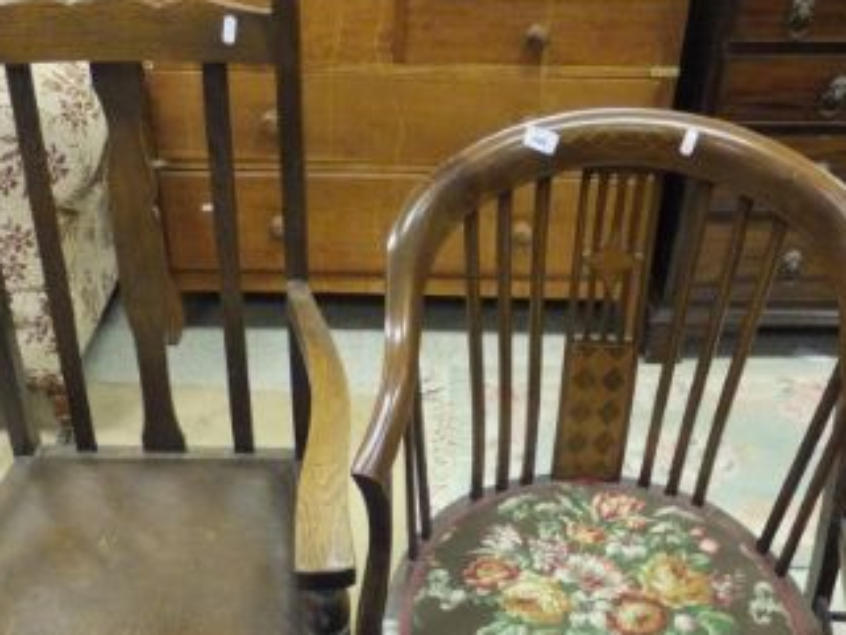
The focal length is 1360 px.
Operator: What's the camera's distance to the mahogany tub chair at (599, 544)? A rough figure will do.
Robot: 1.4 m
Operator: Between the curved chair back rail at (612, 309) and the drawer front at (383, 111), which is at greater depth?
Robot: the drawer front
Operator: How far is the curved chair back rail at (612, 309) away from the drawer front at (383, 111)? A rough figure will do.
Robot: 0.9 m
